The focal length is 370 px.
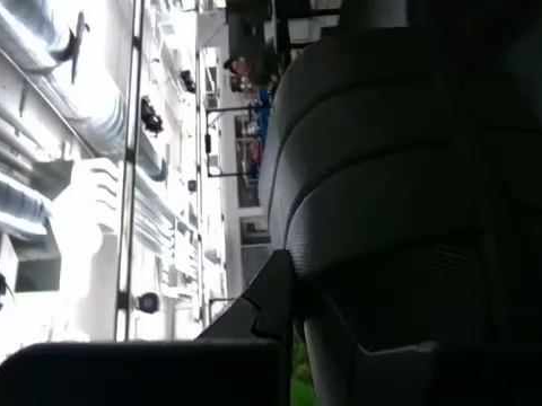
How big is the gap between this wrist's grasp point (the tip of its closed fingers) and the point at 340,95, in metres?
0.05

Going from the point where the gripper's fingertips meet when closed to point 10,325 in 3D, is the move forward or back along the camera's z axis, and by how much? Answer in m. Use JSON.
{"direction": "forward", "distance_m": 2.119}

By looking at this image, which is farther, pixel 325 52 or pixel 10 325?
pixel 10 325

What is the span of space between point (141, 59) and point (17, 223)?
215.5 centimetres

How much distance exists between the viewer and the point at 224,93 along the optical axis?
432.9 cm

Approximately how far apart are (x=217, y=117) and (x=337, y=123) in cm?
441.6

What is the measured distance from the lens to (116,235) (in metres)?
2.79

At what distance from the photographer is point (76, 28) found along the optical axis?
114.01 inches

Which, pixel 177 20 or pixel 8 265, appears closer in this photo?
pixel 8 265

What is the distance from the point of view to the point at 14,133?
253.6 cm

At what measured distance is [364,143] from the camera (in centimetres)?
10.1

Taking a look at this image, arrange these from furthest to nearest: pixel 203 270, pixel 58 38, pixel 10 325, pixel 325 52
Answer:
pixel 203 270, pixel 58 38, pixel 10 325, pixel 325 52

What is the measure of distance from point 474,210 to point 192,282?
419.0 cm

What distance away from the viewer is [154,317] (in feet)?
12.09

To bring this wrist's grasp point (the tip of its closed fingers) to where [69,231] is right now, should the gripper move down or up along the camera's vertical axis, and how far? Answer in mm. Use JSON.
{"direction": "down", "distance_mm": 164}

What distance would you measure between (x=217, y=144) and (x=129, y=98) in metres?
1.17

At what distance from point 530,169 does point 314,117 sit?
0.198 feet

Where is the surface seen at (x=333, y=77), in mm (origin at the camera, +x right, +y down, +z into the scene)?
(20, -40, 116)

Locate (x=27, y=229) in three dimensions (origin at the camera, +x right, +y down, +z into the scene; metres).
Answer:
(-1.356, 0.148, 2.015)

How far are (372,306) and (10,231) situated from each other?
7.899 feet

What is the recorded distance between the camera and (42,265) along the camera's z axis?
2.21 m

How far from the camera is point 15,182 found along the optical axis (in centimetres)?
192.9

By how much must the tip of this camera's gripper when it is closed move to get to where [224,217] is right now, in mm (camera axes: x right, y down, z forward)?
(-562, 146, 4213)

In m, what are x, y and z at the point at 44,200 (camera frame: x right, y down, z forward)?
(-1.325, -0.017, 2.120)

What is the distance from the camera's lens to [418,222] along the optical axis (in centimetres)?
8.8

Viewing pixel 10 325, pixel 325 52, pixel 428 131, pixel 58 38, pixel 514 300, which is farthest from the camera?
pixel 58 38

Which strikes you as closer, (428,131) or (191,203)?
(428,131)
